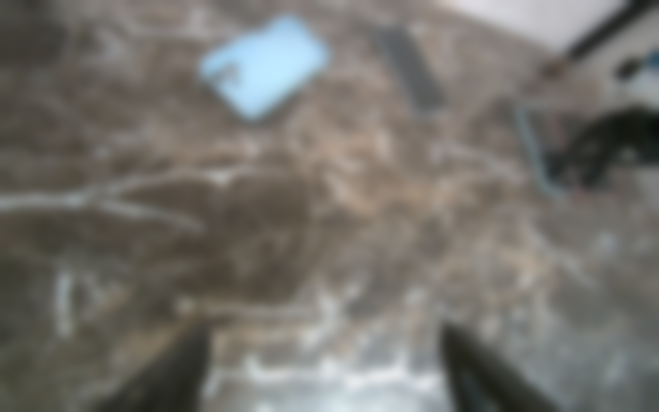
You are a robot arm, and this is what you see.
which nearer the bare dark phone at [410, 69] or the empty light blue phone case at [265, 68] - the empty light blue phone case
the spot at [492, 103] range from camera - 39.4 cm
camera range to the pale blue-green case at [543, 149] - 37.8 cm
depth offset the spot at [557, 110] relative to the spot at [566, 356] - 18.8 cm
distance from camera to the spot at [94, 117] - 19.4 cm
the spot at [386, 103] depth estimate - 31.2 cm
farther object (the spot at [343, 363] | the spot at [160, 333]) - the spot at [343, 363]
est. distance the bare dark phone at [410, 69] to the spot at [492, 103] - 16.9 cm
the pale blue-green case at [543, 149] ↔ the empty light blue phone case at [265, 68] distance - 44.5 cm
